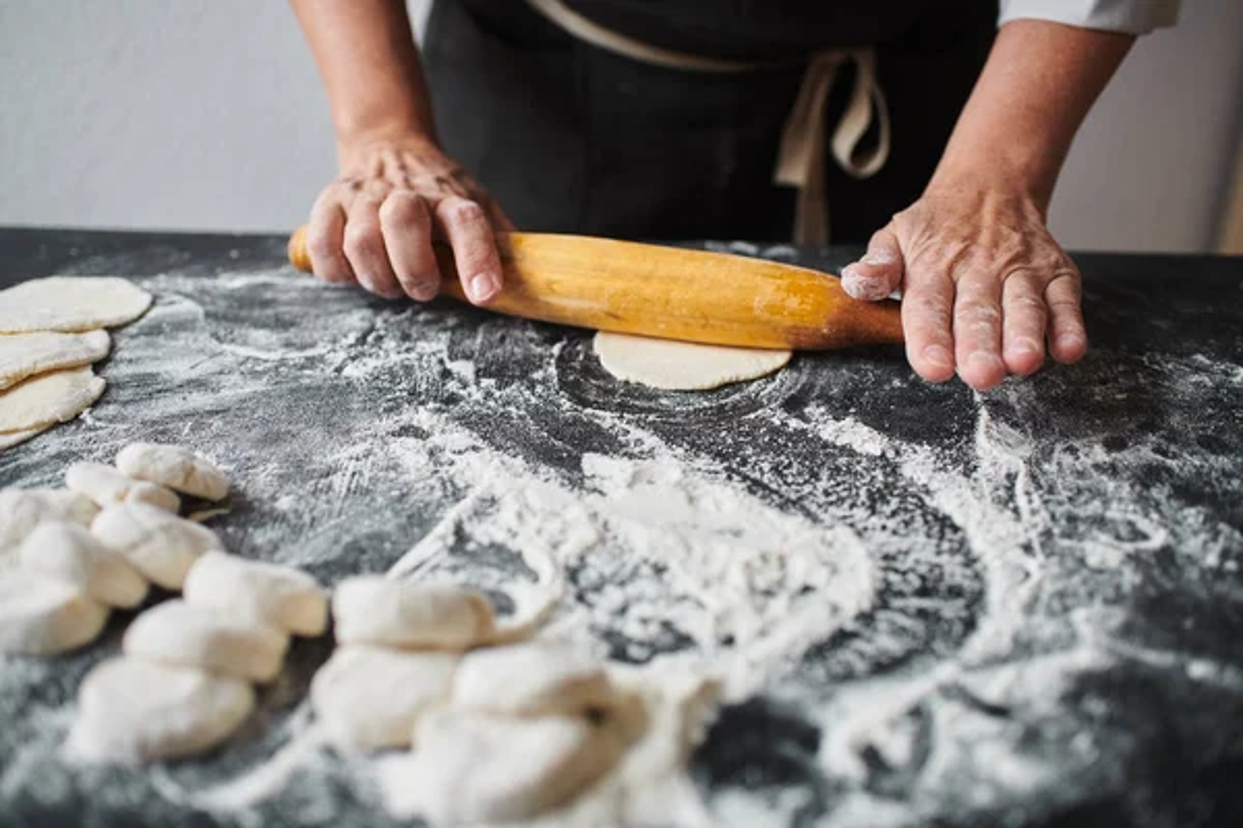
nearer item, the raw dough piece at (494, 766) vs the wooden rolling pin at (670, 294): raw dough piece
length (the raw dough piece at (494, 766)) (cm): 8
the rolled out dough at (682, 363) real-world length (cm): 9
